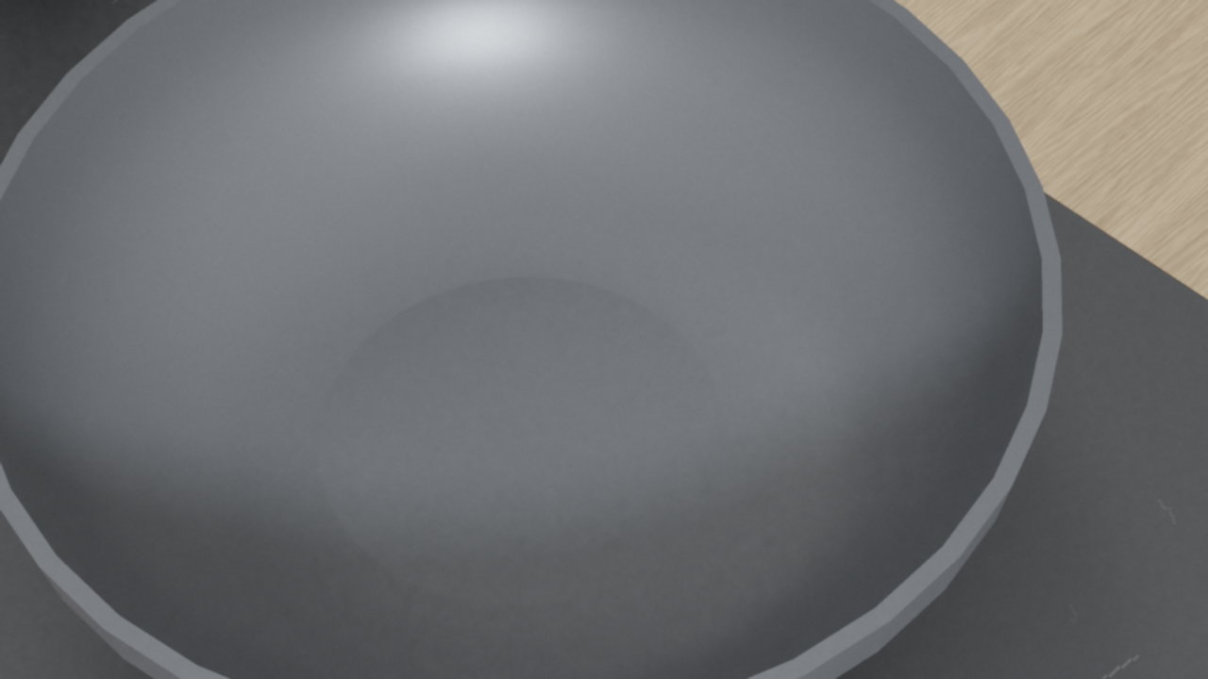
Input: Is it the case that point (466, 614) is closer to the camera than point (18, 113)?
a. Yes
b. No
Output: a. Yes
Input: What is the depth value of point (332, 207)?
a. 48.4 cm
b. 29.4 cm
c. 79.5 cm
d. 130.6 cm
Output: a. 48.4 cm
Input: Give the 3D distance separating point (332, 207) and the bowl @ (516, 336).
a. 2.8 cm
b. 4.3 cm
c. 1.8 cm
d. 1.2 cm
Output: b. 4.3 cm
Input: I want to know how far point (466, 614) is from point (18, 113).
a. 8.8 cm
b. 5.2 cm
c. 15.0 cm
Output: c. 15.0 cm
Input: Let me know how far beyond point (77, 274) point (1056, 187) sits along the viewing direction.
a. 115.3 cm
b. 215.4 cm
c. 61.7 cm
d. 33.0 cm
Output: a. 115.3 cm
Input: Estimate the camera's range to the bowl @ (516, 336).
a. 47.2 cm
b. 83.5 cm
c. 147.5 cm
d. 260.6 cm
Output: a. 47.2 cm
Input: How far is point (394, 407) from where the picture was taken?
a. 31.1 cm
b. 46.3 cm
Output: b. 46.3 cm
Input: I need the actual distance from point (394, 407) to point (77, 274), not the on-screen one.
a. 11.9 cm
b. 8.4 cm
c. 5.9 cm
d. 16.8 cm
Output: c. 5.9 cm
